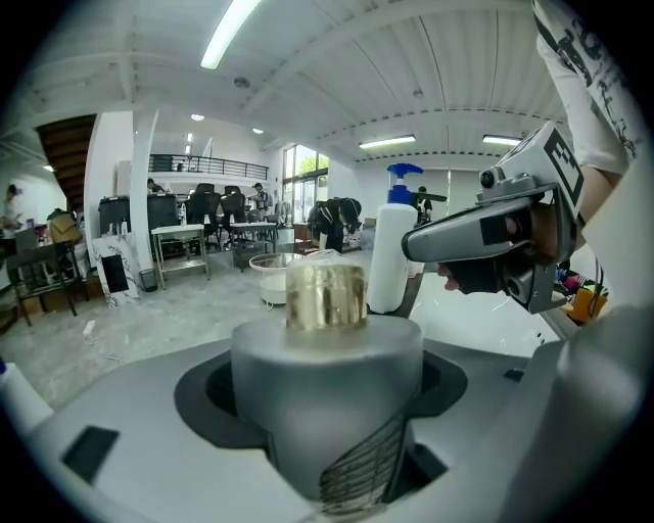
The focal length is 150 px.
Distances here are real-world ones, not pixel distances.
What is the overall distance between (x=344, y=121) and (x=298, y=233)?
9.482 ft

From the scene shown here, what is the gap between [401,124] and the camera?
253.3 centimetres

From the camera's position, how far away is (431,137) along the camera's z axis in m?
2.802

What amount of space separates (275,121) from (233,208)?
2198 millimetres

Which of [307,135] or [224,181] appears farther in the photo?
[224,181]

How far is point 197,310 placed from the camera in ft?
4.673

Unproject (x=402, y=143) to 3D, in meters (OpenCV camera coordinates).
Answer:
(2.120, -3.311, 3.508)

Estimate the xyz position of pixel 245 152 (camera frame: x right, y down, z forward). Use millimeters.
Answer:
(-4778, -6331, 7386)

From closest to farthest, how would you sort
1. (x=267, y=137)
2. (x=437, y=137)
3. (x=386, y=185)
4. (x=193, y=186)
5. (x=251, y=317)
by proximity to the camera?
(x=251, y=317)
(x=437, y=137)
(x=386, y=185)
(x=193, y=186)
(x=267, y=137)

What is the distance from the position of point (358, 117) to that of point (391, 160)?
2.721 metres

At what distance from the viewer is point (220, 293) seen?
1.822 meters

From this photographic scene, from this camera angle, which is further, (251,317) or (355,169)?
(355,169)

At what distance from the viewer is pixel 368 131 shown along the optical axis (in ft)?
9.991

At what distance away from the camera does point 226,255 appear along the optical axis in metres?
2.856

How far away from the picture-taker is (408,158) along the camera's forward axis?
432.5 cm

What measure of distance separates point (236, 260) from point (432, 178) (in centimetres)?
610.1

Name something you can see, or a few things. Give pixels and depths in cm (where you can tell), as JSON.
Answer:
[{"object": "blue pump", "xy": [403, 171], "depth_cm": 19.8}, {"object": "gold cap", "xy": [325, 295]}]

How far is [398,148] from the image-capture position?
3.881 m
